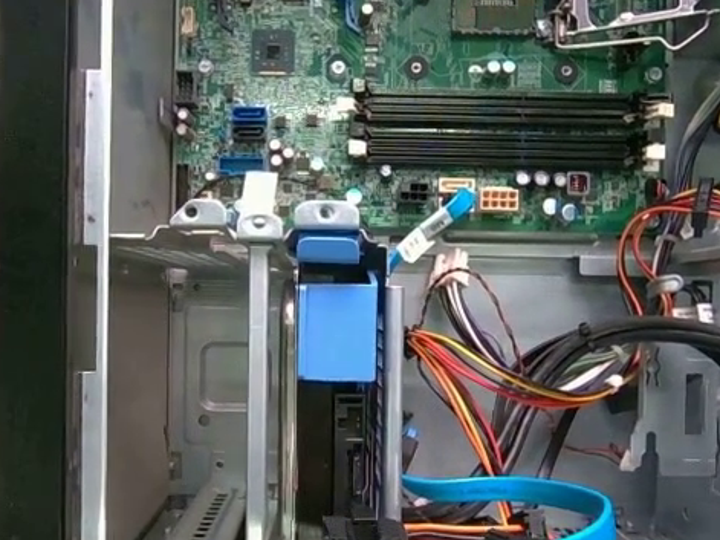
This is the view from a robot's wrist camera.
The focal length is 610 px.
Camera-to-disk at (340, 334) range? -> 0.161 m.
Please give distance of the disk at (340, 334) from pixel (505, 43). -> 0.212 m.
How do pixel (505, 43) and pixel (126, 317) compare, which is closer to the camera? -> Pixel (126, 317).
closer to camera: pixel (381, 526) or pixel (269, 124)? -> Pixel (381, 526).
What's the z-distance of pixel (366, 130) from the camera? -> 0.298 m.
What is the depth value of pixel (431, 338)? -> 0.271 m.
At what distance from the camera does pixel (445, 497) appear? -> 0.206 m.
